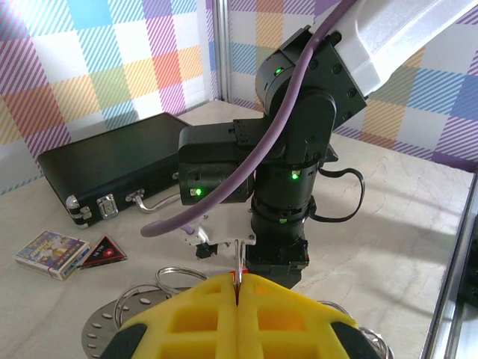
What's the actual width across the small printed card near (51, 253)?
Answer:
6.6 cm.
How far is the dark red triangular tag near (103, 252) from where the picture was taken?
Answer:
43.4 cm.
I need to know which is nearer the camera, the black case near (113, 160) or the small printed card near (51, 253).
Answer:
The small printed card.
